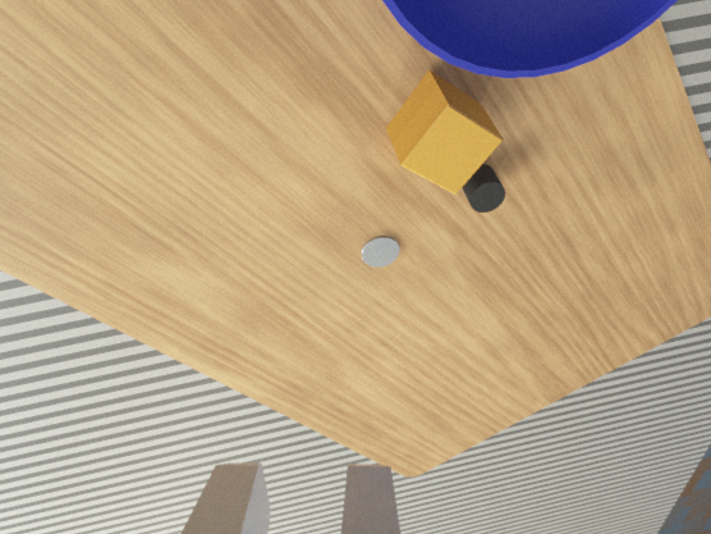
To line the gripper up with the block, it needs to move 3.3 centimeters right.
With respect to the gripper tips, the lateral displacement of the coin near (380, 251) is 0.3 centimeters right.
Measured at the fingertips, my distance to the cap near (484, 190) is 24.7 centimeters.
Along the tool axis, the block sits beyond the tool tip by 20.2 centimeters.
The gap from the gripper tips to the point at (21, 270) is around 28.6 centimeters.
The point at (436, 109) sits 20.8 centimeters from the gripper's fingertips.
